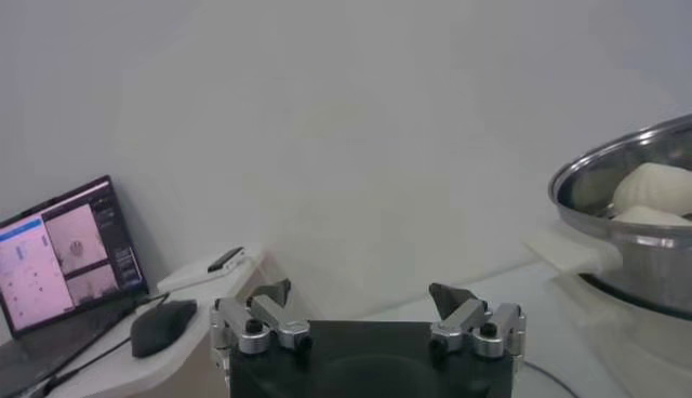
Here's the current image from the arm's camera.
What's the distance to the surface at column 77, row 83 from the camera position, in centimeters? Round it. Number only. 67
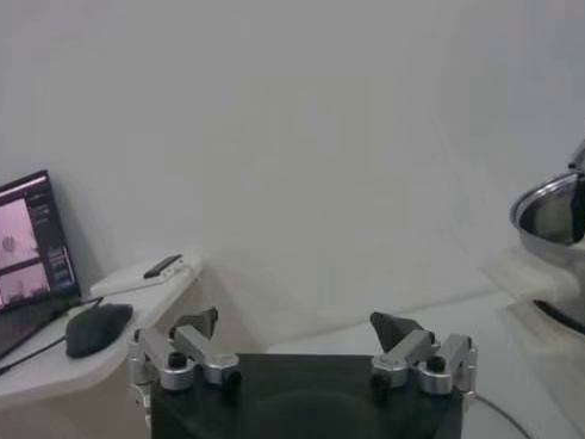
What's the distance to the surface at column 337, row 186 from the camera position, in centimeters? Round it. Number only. 67
